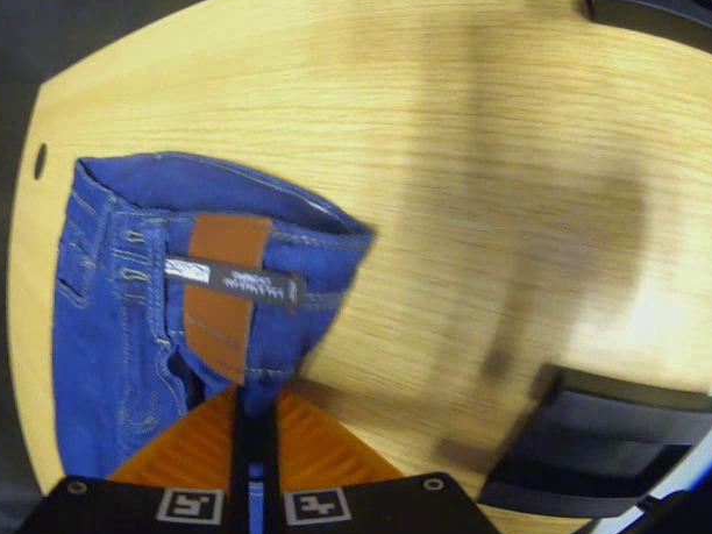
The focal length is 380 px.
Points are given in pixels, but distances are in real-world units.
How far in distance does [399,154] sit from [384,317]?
7.1 cm

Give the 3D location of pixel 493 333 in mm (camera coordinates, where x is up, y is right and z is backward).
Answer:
(-27, 50, -126)

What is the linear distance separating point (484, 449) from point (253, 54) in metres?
0.24

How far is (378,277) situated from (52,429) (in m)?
0.52

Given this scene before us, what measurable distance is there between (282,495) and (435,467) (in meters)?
0.08

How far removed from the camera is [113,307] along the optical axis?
0.20m

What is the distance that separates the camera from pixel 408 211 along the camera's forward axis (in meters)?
0.14

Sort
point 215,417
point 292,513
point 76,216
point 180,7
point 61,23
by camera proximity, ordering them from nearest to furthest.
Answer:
point 292,513, point 215,417, point 76,216, point 61,23, point 180,7

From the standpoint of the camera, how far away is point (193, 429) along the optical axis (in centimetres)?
10.3

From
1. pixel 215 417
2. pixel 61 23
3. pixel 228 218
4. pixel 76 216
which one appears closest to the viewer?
pixel 215 417

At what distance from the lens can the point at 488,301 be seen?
0.415 feet

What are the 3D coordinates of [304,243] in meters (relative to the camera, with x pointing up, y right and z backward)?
(0.009, -0.018, -0.132)

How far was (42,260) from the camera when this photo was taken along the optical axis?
33.0 cm

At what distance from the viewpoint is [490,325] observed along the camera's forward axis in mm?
126

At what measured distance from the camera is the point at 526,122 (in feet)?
0.38

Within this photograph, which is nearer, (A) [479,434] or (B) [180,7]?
(A) [479,434]

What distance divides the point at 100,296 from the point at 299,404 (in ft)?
0.60

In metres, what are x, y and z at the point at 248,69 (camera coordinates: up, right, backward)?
(0.123, -0.053, -0.172)

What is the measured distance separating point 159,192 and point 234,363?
0.420 feet

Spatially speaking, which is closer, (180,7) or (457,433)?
(457,433)

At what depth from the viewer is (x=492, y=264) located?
0.13 meters

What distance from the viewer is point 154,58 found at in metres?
0.22

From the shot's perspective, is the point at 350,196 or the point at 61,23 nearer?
the point at 350,196
